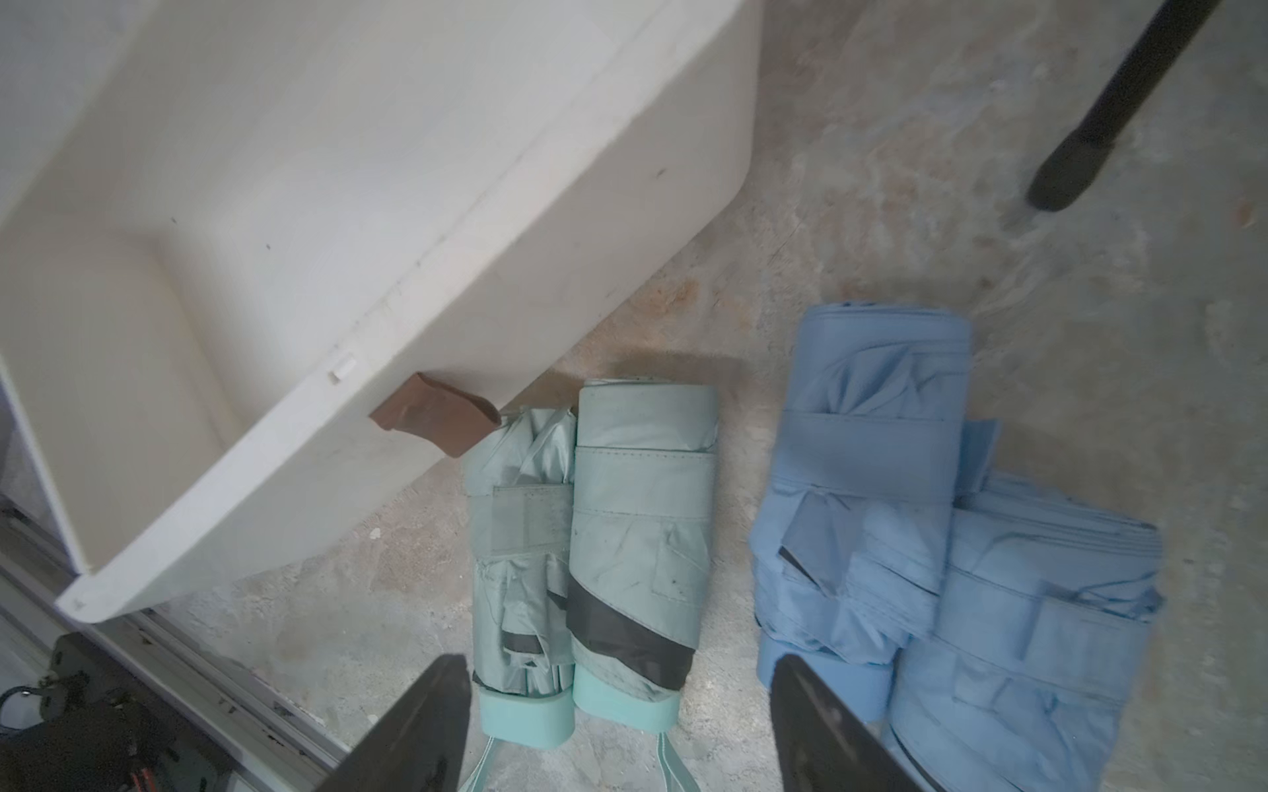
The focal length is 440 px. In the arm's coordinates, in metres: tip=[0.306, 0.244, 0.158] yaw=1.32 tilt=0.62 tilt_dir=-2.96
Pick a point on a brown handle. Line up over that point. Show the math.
Brown handle: pixel (433, 410)
Where the gripper would land: (687, 562)
Offset right in the image ~ -0.065 m
Offset up in the image ~ 0.056 m
Image right, in the arm's axes = (cos(yaw), sin(yaw)) = (cos(1.32), sin(1.32)) = (0.248, 0.969)
Image up, in the arm's axes = (-sin(yaw), cos(yaw)) = (-0.969, 0.248)
Move = offset right * image right + offset up * image up = -0.065 * (0.248, 0.969) + 0.056 * (-0.969, 0.248) = (-0.070, -0.049) m
Target = tip + move = (0.306, 0.244) + (-0.070, -0.049) = (0.236, 0.195) m
Length of the move = sqrt((-0.070)**2 + (-0.049)**2) = 0.085 m
Lined up to begin with (within 0.02 m)? 0.085 >= 0.02, so no
